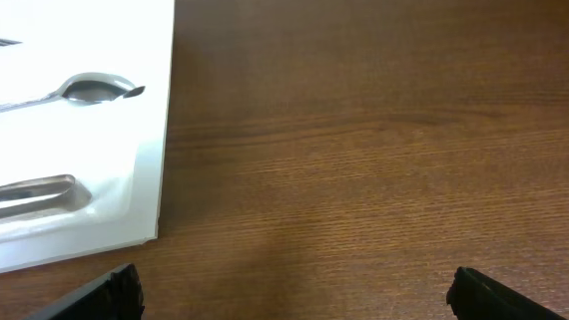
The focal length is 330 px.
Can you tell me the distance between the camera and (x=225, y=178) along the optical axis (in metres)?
0.247

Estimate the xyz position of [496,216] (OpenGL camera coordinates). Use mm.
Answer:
(139, -37, -205)

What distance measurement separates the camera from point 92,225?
174 mm

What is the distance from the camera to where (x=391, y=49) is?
0.315 m

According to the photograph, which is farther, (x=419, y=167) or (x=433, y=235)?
(x=419, y=167)

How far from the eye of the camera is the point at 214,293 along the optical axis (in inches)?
7.79

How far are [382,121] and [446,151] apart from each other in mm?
54

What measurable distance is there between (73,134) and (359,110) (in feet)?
0.819

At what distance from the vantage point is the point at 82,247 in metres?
0.168

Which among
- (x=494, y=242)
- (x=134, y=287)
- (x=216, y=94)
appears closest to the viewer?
(x=134, y=287)

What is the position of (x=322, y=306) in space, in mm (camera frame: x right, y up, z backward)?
(23, -86, -186)

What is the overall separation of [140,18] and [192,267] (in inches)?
12.13

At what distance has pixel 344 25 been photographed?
346 mm

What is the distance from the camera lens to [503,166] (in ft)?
0.741

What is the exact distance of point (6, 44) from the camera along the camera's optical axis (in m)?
0.383

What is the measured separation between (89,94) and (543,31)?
1.435ft

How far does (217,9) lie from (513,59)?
0.322 metres

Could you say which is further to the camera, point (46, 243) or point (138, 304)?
point (46, 243)

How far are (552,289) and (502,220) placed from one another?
0.148ft

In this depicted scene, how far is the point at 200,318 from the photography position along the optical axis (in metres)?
0.190

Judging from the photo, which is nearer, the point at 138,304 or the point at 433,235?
the point at 138,304

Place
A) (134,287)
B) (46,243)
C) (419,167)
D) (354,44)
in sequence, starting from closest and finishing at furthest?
(134,287), (46,243), (419,167), (354,44)

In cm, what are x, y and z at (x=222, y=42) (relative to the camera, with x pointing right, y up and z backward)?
(-6.6, 12.6, -35.1)
